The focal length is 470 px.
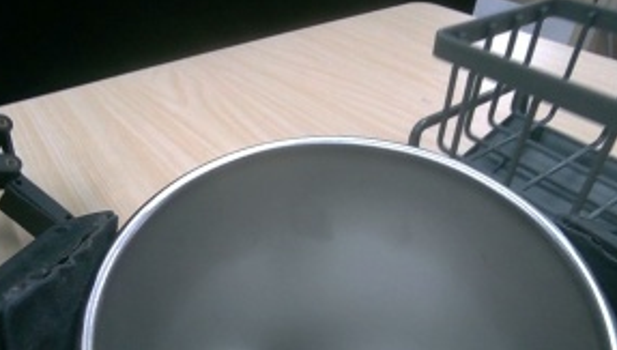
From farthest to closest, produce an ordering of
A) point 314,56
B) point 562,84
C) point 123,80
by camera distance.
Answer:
point 314,56
point 123,80
point 562,84

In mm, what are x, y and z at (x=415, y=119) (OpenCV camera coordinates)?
(77, -40, 344)

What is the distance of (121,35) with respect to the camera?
2.575 ft

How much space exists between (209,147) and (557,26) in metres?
2.063

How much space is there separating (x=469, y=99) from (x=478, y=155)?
0.026 meters

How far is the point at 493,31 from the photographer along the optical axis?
20.8 cm

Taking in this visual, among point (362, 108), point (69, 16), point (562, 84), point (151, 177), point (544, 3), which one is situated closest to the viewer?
point (562, 84)

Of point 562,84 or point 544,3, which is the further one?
point 544,3

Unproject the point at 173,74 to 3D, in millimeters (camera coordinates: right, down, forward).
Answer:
(-117, -87, 401)

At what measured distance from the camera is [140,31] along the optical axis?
2.636 ft

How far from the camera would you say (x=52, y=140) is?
31.1 centimetres

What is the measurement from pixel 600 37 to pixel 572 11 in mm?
1539

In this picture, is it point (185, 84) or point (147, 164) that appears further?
point (185, 84)

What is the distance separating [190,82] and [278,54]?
0.093 m

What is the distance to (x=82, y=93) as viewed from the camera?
14.48 inches

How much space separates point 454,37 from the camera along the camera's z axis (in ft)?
0.640

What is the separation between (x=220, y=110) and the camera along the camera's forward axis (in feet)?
1.149

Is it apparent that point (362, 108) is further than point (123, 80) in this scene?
No

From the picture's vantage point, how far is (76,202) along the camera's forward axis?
0.849 feet

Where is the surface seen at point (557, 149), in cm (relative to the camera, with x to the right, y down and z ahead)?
(12.5, -1.3, 24.2)

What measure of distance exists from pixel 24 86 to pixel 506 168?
73.9cm

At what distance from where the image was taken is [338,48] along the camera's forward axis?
0.454 meters

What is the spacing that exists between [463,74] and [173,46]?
1.986ft
